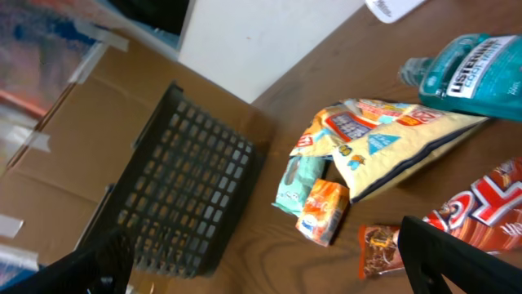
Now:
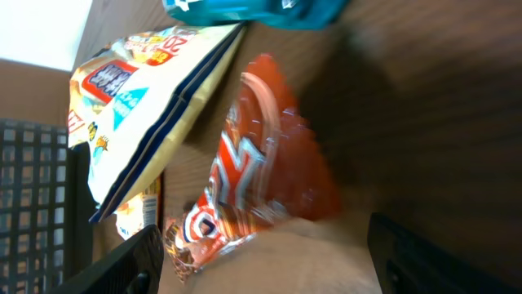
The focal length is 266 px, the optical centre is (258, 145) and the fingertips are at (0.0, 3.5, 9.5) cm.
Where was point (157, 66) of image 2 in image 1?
[407, 126]
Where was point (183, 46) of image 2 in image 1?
[431, 120]
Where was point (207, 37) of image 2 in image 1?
[453, 119]
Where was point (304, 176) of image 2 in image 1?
out of view
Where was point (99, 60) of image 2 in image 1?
[337, 109]
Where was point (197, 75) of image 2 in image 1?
[443, 140]
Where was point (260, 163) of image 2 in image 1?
out of view
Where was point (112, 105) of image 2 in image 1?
[366, 139]
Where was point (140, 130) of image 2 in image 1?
[393, 159]
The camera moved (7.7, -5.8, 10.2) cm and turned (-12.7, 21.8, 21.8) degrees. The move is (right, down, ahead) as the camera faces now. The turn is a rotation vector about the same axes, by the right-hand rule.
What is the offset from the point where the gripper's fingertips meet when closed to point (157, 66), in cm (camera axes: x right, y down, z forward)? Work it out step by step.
In image 1: (407, 126)
Lens distortion: small
With the camera's turn undone = (407, 126) rotated by (12.7, -21.8, -21.8) degrees = (273, 38)
Disparity in x = 273 - 157 = 116 px
Pixels from centre = 273 - 258 = 15 px
Depth = (focal length * move right - pixels from centre * move ahead) / disparity = (266 * 7.7 - 15 * 10.2) / 116 = (2048.2 - 153) / 116 = 1895.2 / 116 = 16.3 cm
Right of the camera = (x - centre x) * depth / focal length = (157 - 258) * 16.3 / 266 = -6.2 cm
Down from the camera = (y - centre y) * depth / focal length = (66 - 145) * 16.3 / 266 = -4.8 cm
From the fingertips = (right, down, depth) - fingertips = (-6.2, -4.8, 16.3) - (0.0, 3.5, 9.5) = (-6.2, -8.3, 6.8) cm
Between the fingers? no
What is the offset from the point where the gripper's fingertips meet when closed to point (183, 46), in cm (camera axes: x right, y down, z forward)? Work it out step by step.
In image 1: (431, 120)
Lens distortion: small
With the camera's turn undone = (431, 120) rotated by (12.7, -21.8, -21.8) degrees = (289, 26)
Disparity in x = 289 - 183 = 106 px
Pixels from centre = 289 - 258 = 31 px
Depth = (focal length * move right - pixels from centre * move ahead) / disparity = (266 * 7.7 - 31 * 10.2) / 106 = (2048.2 - 316.2) / 106 = 1732 / 106 = 16.3 cm
Right of the camera = (x - centre x) * depth / focal length = (183 - 258) * 16.3 / 266 = -4.6 cm
Down from the camera = (y - centre y) * depth / focal length = (46 - 145) * 16.3 / 266 = -6.1 cm
From the fingertips = (right, down, depth) - fingertips = (-4.6, -6.1, 16.3) - (0.0, 3.5, 9.5) = (-4.6, -9.6, 6.8) cm
Between the fingers? no
